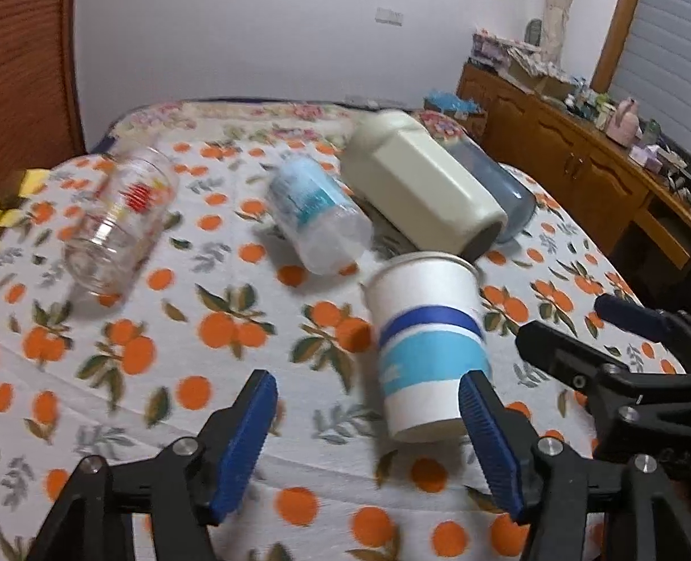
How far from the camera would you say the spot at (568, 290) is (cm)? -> I'd say 29.2 cm.
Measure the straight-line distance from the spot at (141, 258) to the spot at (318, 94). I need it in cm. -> About 208.0 cm.
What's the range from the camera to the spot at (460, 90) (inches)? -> It's about 80.4 in away.
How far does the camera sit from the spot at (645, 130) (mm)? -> Looks like 1096 mm.
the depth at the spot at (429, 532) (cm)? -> Looks like 13.7 cm.
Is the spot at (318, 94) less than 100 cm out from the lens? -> No
